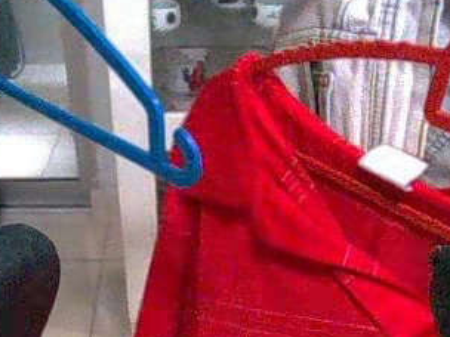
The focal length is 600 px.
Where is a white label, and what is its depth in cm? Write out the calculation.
Location: (397, 167)
Edges: (367, 151), (418, 177)
Span in pixels = √((418 − 367)² + (177 − 151)²) = 57 px
Real span ≈ 2.7 cm
Distance = focal length × real span / span in pixels = 600 × 2.7 / 57 = 28.4 cm
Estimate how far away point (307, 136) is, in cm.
30.7
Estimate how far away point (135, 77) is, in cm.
24.6
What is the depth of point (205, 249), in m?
0.37
